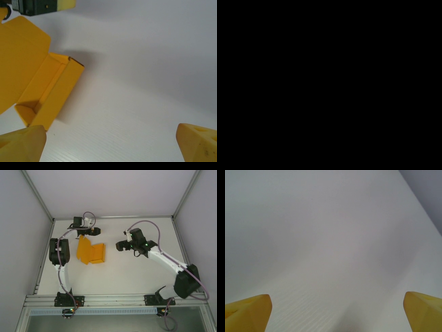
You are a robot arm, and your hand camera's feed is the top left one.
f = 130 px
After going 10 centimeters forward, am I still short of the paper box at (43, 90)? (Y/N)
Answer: Y.
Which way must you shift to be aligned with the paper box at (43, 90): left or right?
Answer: Should be left.
